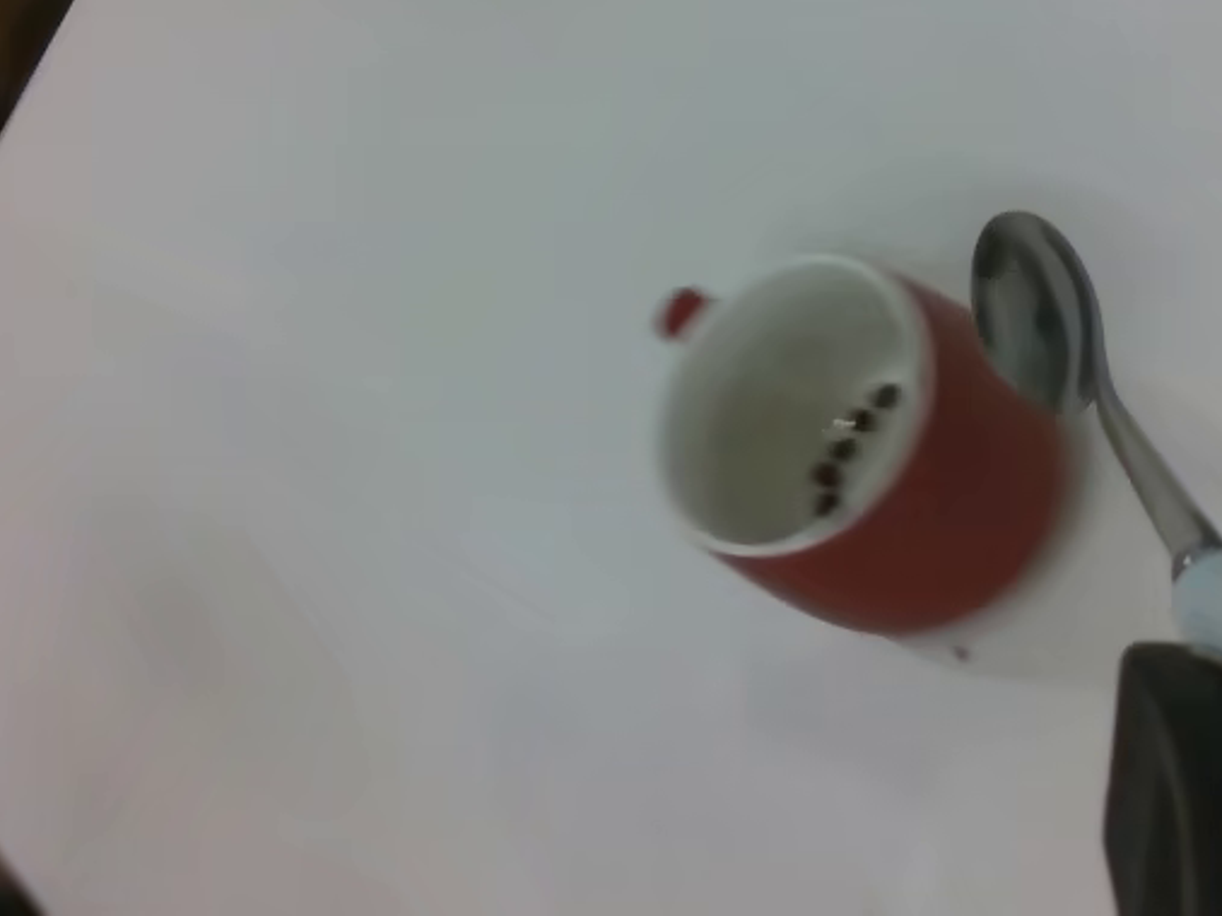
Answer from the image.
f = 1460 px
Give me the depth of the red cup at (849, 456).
0.401 m
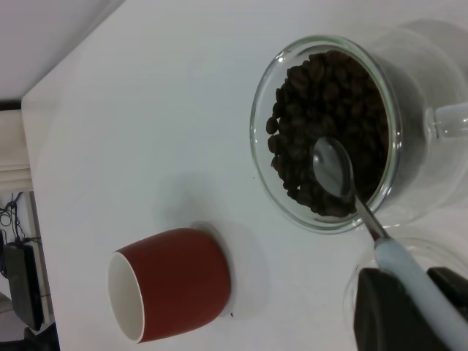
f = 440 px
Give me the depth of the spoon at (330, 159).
0.195 m
